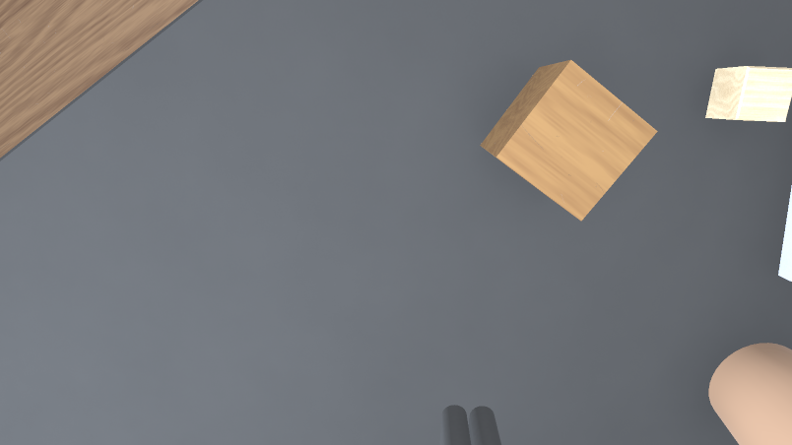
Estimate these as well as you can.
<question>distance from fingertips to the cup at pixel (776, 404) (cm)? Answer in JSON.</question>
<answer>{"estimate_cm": 20.9}</answer>
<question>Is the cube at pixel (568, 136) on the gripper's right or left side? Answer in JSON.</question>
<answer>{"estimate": "right"}</answer>
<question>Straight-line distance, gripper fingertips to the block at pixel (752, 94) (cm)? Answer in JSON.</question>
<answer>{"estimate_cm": 20.5}</answer>
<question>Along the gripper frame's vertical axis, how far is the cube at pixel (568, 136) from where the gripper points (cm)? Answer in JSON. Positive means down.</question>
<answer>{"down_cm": -6.8}</answer>
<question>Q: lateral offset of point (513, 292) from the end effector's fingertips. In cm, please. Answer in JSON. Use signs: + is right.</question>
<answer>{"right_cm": 4.2}</answer>
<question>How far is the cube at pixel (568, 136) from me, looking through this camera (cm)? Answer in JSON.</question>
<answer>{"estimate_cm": 18.9}</answer>
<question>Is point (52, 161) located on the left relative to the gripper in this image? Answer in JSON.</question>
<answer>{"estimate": true}</answer>
